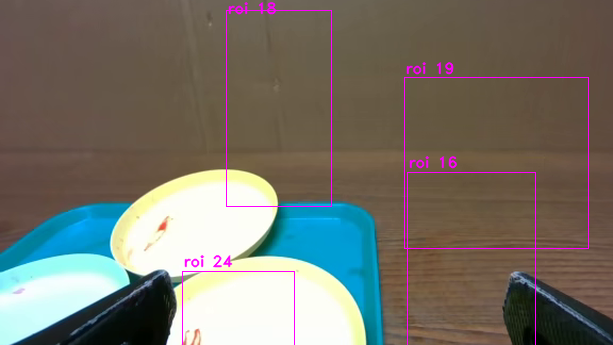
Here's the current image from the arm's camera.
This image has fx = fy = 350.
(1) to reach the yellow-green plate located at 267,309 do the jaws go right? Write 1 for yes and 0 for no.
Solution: 0
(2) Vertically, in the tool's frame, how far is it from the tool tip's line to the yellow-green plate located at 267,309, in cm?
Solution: 17.6 down
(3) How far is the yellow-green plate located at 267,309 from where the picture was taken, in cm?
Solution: 30.8
